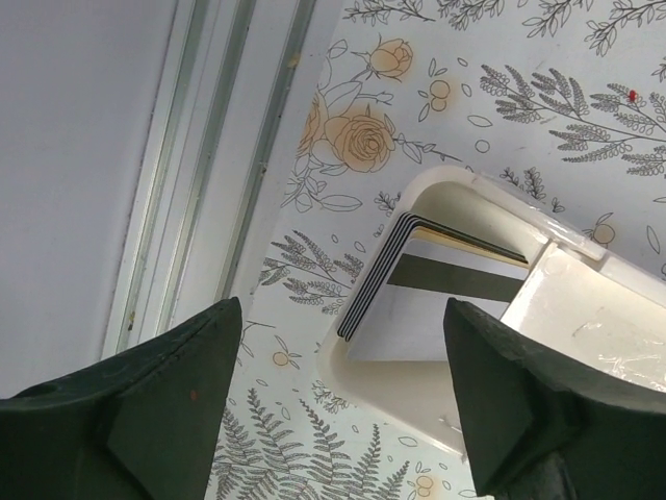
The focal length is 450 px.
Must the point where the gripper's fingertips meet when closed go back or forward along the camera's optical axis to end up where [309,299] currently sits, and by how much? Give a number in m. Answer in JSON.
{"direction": "forward", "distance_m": 0.086}

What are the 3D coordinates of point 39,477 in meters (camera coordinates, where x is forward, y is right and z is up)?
(0.057, -0.037, -0.028)

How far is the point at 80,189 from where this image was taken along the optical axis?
0.246 meters

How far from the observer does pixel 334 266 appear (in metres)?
0.229

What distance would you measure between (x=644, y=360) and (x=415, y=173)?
141 mm

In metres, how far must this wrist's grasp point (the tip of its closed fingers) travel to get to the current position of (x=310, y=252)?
0.084

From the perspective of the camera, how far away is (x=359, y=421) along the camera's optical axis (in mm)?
245

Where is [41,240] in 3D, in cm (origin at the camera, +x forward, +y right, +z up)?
(23.2, -14.8, 0.5)

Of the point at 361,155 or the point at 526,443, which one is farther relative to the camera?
the point at 361,155

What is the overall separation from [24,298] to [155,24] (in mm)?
160

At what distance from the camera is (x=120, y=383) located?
78 millimetres

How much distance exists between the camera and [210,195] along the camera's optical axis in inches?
10.10

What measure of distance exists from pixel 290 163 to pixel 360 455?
16.5 centimetres

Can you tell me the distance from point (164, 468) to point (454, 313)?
8.9 centimetres

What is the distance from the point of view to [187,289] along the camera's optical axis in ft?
0.905

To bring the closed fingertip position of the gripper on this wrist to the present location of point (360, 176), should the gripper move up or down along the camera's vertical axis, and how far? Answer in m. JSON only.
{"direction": "up", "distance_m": 0.056}

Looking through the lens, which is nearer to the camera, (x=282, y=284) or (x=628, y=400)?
(x=628, y=400)

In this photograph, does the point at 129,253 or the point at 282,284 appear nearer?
the point at 282,284

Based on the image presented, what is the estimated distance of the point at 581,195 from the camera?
0.199 meters

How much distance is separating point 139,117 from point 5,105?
0.094 m

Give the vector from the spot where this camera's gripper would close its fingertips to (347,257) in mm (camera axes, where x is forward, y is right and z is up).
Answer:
(77, 3, 16)

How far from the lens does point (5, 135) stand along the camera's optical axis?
7.42 inches

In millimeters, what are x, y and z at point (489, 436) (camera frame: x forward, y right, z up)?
(102, 37, -44)

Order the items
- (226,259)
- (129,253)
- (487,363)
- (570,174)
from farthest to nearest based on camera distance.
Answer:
(129,253)
(226,259)
(570,174)
(487,363)

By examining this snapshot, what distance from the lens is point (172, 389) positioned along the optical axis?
91 mm

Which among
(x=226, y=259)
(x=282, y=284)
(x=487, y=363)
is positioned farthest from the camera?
(x=226, y=259)

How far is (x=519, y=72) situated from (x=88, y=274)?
0.269 metres
